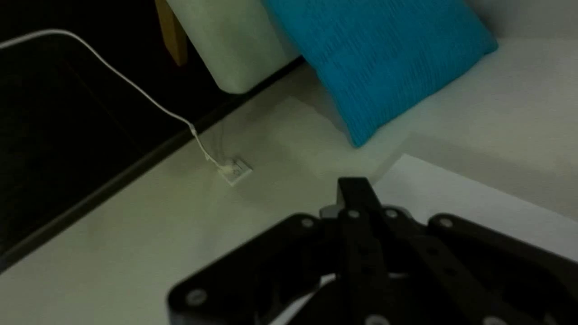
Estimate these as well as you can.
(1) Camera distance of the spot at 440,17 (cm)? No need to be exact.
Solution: 81 centimetres.
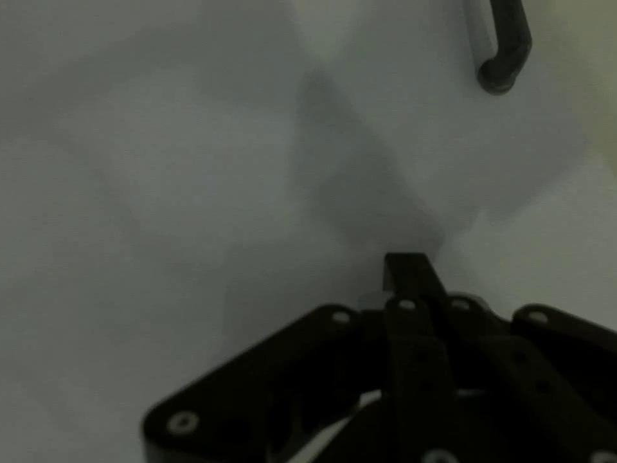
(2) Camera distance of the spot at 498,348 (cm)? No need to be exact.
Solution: 10 centimetres.
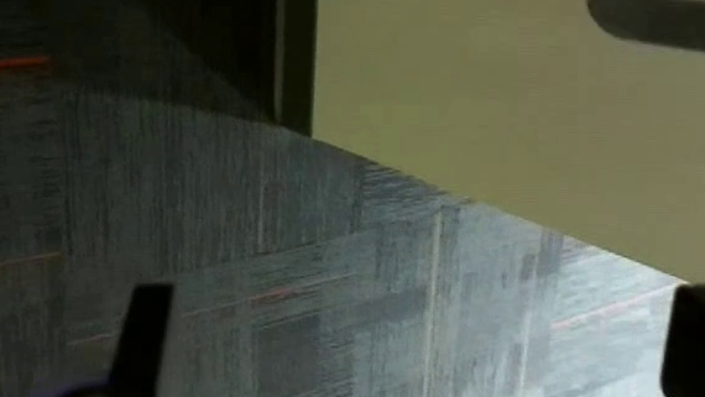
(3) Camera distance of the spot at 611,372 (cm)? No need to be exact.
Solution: 271 centimetres.
